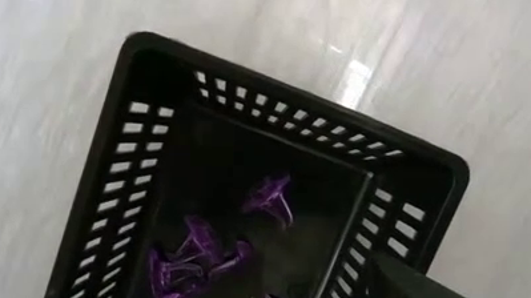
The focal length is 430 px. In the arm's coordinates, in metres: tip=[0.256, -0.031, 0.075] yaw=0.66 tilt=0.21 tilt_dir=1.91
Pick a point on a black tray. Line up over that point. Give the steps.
Black tray: pixel (109, 220)
Spot straight below the gripper: (291, 213)
Gap right in the image ≈ -0.067 m
Gap up in the image ≈ 0.005 m
Image right, in the arm's axes = (cos(yaw), sin(yaw)) = (cos(0.66), sin(0.66)) = (0.790, 0.613)
Image up, in the arm's axes = (-sin(yaw), cos(yaw)) = (-0.613, 0.790)
Move = gap right × image right + gap up × image up = -0.067 × (0.790, 0.613) + 0.005 × (-0.613, 0.790) = (-0.056, -0.037) m
Target = tip + move = (0.256, -0.031) + (-0.056, -0.037) = (0.200, -0.068) m
Length of the move = √((-0.056)² + (-0.037)²) = 0.067 m
Lined up before the move (within 0.02 m)? 0.067 ≥ 0.02, so no
